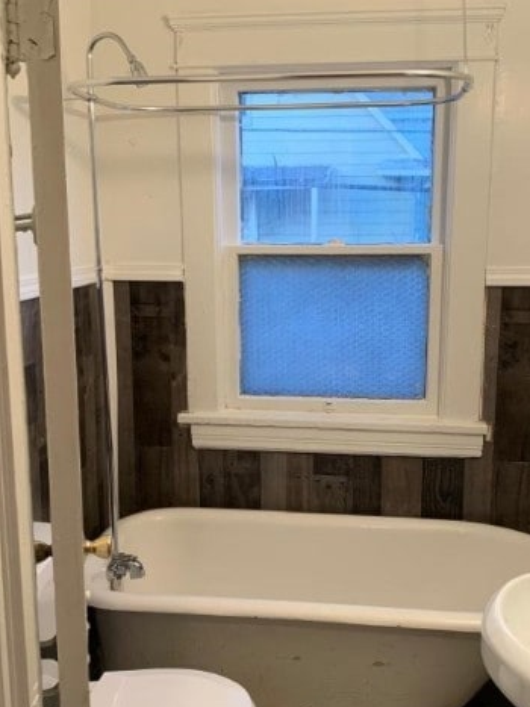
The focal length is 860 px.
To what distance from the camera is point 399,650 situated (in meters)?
2.21

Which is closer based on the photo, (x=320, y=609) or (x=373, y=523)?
(x=320, y=609)

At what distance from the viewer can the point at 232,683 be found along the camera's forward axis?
1973mm

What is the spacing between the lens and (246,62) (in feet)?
9.19

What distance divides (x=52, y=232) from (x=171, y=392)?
6.64 feet

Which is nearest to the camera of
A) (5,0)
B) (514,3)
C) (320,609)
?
(5,0)

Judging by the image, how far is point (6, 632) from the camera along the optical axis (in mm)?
981

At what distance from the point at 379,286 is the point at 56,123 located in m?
2.01

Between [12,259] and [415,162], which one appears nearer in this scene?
[12,259]

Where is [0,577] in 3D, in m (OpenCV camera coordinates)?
(-0.30, 0.25, 0.97)

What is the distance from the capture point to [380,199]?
2889 millimetres

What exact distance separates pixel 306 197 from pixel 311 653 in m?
1.48

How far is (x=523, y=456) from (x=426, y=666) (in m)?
0.91

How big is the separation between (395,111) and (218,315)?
0.89 metres

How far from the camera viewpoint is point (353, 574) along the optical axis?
287 cm

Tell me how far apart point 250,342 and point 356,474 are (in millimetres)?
587

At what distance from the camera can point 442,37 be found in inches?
107

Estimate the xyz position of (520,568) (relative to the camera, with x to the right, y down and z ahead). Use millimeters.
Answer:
(813, 685, 2702)

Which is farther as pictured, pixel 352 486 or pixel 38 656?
pixel 352 486

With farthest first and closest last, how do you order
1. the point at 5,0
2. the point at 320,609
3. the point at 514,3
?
the point at 514,3 → the point at 320,609 → the point at 5,0

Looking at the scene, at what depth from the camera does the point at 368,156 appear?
2.87m

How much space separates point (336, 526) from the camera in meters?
2.87

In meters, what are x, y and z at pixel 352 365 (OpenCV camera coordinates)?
(0.30, 0.04, 2.96)
